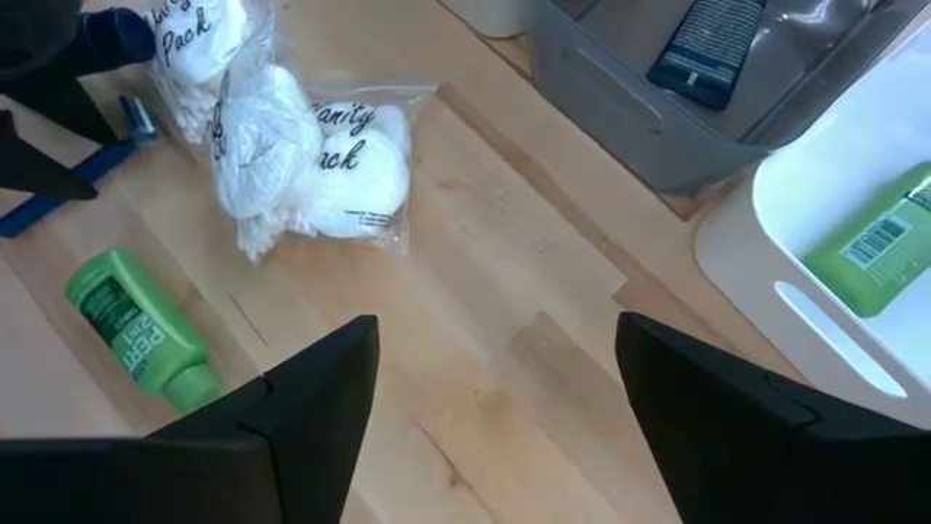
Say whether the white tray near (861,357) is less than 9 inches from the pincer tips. yes
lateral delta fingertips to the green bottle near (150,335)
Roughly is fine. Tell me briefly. Roughly 7 inches left for the green bottle near (150,335).
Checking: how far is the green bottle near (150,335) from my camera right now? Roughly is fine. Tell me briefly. 9 inches.
